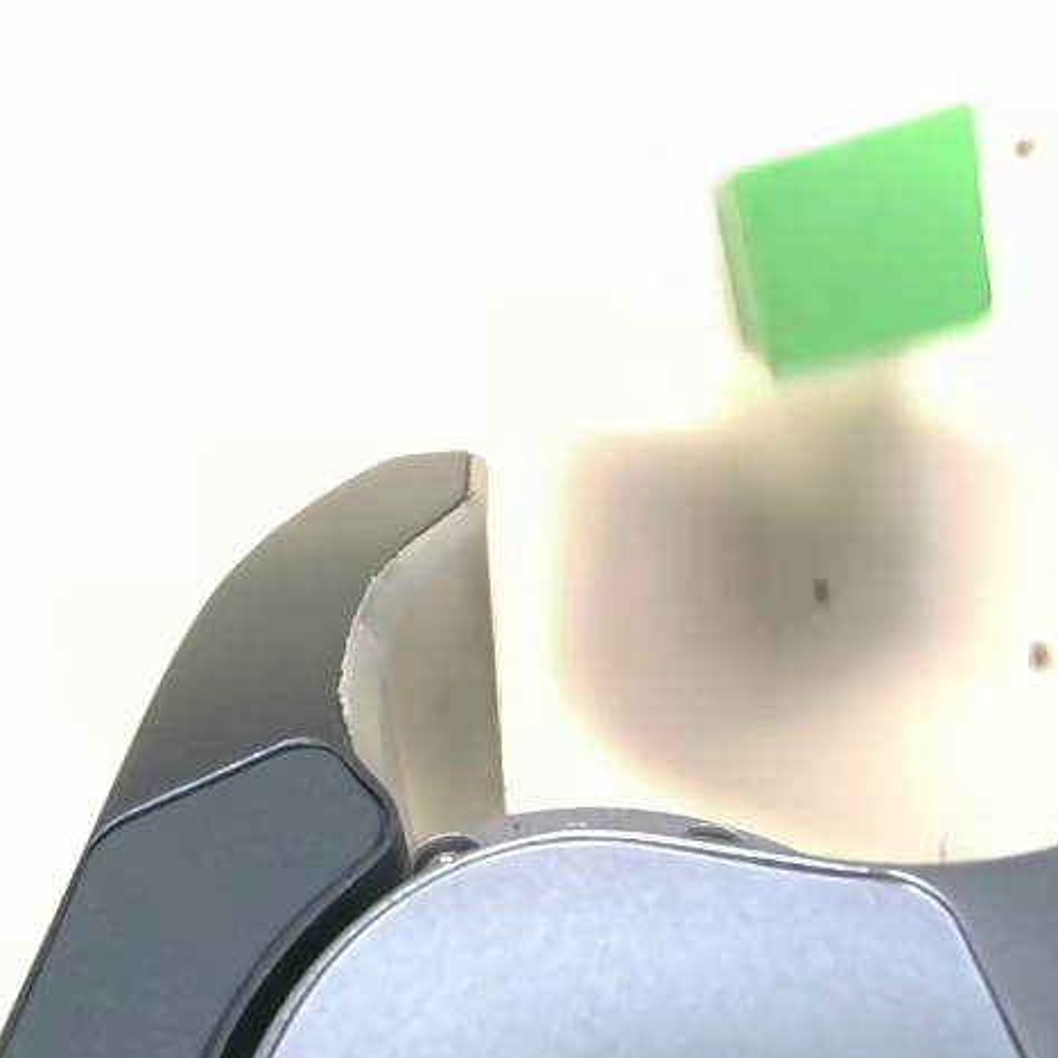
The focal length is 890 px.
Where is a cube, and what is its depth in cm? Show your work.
Position in the image: (857, 245)
Edge pixels: (834, 144), (891, 348)
Size in pixels = √((891 − 834)² + (348 − 144)²) = 212 px
Real size ≈ 3.8 cm
Depth = focal length × real size ÷ size in pixels = 890 × 3.8 ÷ 212 = 16.0 cm
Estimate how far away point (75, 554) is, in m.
0.255
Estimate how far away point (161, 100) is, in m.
0.207
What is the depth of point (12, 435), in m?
0.244
